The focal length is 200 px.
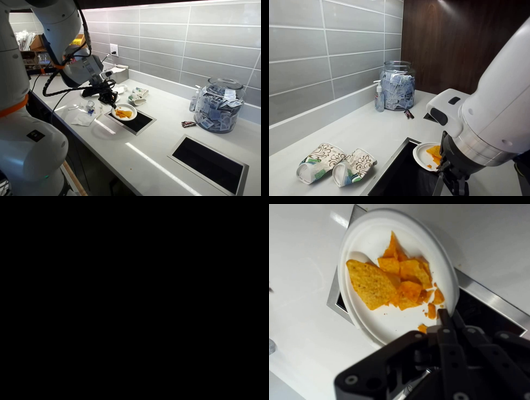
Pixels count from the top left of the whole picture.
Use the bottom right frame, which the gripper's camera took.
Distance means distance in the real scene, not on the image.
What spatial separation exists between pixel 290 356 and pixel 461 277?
0.474 metres

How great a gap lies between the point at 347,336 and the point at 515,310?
29.4cm

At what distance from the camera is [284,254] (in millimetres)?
371

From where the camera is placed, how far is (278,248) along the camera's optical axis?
37.2 cm

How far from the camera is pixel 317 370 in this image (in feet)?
1.622

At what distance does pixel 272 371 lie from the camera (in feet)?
1.945

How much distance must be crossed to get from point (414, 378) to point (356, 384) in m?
0.045

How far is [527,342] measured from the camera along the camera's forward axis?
0.369ft

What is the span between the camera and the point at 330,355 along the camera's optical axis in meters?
0.444

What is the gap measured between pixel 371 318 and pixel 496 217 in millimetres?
174

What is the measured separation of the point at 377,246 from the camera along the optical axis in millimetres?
186

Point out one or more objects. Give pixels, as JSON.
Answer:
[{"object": "white plate", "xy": [398, 324]}, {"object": "snacks", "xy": [408, 271]}]

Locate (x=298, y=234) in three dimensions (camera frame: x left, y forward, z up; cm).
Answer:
(16.6, 33.8, 11.1)

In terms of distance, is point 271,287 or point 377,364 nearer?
point 377,364

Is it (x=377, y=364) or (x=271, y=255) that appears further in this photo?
(x=271, y=255)

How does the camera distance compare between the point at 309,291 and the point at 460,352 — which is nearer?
the point at 460,352

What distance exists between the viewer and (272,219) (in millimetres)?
349

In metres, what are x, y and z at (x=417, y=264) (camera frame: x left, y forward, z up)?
(-0.015, 0.168, 0.032)
